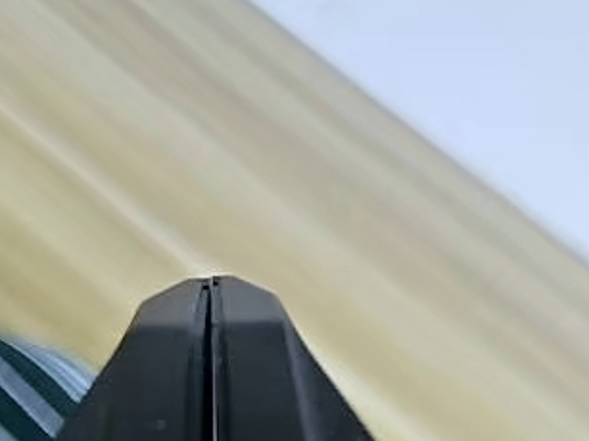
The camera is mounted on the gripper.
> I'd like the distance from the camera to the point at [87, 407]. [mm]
I'd say 62 mm.
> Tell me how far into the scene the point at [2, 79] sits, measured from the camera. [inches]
Approximately 10.2 in.
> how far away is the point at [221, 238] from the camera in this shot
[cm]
Roughly 27.1 cm from the viewpoint.
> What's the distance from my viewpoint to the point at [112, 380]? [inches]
The depth is 2.5 in.
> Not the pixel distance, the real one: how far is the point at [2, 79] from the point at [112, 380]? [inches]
approx 9.5 in
